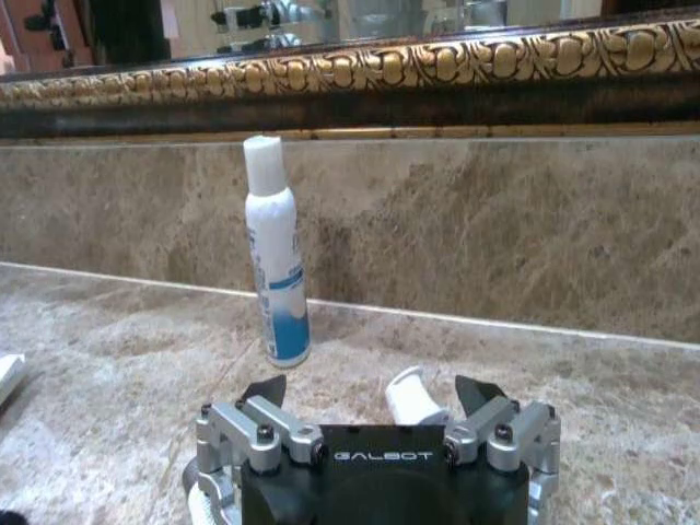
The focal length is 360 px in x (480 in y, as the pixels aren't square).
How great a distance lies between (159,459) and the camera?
24.3cm

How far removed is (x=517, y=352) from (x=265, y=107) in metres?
0.266

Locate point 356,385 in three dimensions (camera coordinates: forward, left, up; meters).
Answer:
(0.280, -0.003, -0.068)

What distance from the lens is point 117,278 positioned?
0.442m

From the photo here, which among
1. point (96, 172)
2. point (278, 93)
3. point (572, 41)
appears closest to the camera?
point (572, 41)

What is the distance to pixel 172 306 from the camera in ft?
1.268

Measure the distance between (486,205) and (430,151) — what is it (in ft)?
0.184

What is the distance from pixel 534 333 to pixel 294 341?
0.671 feet

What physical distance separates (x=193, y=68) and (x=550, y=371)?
0.352m

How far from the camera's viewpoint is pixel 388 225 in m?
0.320

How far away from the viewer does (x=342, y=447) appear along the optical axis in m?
0.129

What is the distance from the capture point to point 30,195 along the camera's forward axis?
442 millimetres

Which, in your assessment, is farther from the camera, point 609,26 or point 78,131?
point 78,131

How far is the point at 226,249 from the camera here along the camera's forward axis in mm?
381

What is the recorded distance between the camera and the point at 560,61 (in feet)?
0.763

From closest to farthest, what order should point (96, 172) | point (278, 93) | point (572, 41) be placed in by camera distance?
1. point (572, 41)
2. point (278, 93)
3. point (96, 172)

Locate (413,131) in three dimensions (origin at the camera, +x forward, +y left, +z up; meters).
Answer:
(0.289, -0.050, 0.084)

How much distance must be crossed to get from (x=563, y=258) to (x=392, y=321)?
0.487 feet

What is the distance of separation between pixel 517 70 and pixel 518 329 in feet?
0.527

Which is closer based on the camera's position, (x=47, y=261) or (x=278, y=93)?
(x=278, y=93)

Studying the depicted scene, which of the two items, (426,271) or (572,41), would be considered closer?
(572,41)

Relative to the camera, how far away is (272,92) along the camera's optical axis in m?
0.299

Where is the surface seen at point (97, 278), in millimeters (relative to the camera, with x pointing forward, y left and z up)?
(446, 320, -8)
